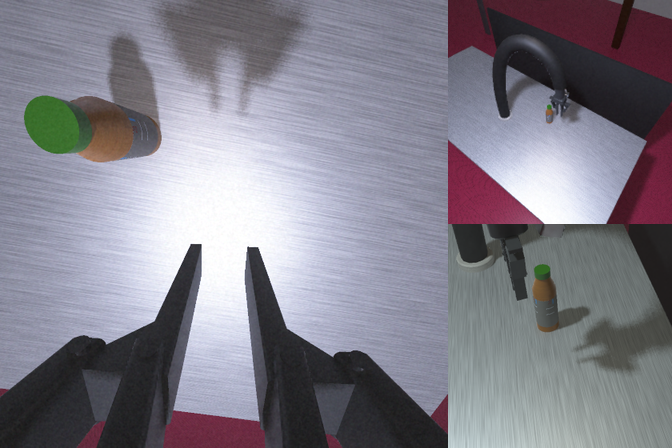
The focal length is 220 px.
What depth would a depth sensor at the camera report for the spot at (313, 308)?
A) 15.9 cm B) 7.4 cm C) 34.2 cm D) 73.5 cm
C
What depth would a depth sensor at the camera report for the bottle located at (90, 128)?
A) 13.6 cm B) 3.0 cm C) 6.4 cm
A
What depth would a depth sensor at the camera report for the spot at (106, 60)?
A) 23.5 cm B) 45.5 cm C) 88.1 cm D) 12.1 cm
A
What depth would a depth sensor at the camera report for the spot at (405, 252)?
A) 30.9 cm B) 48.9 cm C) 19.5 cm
A
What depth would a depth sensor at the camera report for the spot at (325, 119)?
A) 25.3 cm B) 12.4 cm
A
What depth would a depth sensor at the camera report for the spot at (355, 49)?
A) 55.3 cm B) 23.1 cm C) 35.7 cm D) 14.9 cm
B
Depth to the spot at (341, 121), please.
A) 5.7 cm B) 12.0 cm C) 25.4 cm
C
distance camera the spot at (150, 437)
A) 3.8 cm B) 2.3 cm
A
